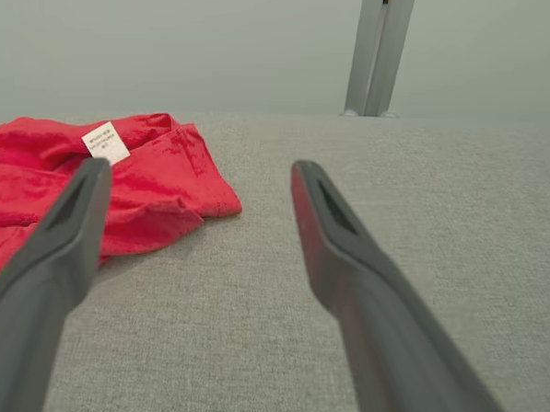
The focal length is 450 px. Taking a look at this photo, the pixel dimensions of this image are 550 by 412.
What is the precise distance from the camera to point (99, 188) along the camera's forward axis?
3.60 inches

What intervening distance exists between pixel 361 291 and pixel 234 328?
194 mm

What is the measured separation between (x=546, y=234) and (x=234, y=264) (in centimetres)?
21.8

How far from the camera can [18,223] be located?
0.257 meters

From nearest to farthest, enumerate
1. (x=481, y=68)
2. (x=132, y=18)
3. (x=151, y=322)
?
(x=151, y=322) < (x=132, y=18) < (x=481, y=68)

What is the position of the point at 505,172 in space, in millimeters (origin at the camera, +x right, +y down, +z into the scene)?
(190, -30, 418)

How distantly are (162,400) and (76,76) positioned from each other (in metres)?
0.659

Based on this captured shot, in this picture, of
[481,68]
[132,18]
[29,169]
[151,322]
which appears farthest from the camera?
[481,68]

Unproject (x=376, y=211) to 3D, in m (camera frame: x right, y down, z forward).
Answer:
(0.072, 0.003, 0.352)

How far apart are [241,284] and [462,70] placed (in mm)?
650

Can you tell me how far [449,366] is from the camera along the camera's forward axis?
0.068 m

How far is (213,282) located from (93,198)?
20.2cm

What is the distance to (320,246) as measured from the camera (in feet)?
0.292

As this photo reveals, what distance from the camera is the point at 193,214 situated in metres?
0.293

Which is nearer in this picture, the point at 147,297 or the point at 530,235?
the point at 147,297

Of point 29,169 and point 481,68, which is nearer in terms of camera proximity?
point 29,169

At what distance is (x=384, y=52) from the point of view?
0.752 metres

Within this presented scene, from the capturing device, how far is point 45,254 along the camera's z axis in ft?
0.244

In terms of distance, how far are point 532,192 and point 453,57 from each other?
443 millimetres

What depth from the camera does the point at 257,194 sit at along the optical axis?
35.6cm

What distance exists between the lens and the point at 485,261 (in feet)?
1.058

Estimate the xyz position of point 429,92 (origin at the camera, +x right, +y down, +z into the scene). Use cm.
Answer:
(25.5, -19.2, 79.9)
